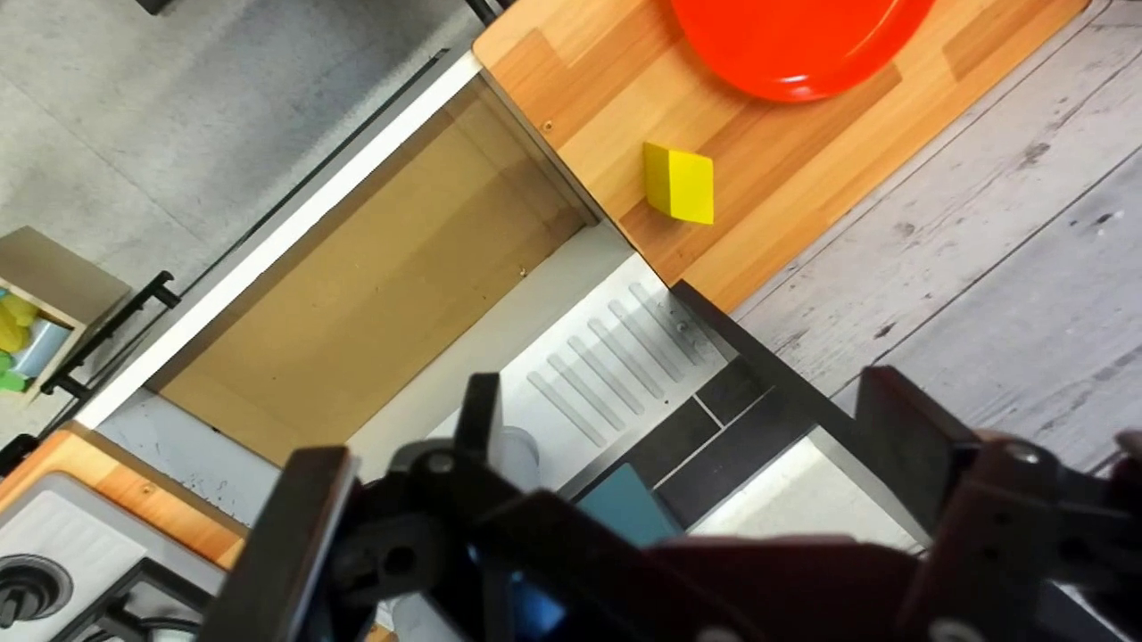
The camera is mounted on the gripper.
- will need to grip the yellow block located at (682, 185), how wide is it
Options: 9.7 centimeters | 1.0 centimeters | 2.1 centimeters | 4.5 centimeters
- 4.5 centimeters
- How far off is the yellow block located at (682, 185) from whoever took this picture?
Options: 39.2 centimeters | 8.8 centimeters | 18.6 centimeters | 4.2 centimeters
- 39.2 centimeters
